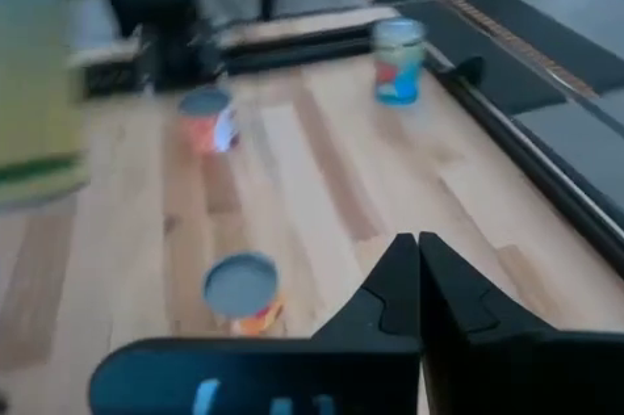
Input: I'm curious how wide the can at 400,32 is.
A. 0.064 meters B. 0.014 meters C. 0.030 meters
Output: A
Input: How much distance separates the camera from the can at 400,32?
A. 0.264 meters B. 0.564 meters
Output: B
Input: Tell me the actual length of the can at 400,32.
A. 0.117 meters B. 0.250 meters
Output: A
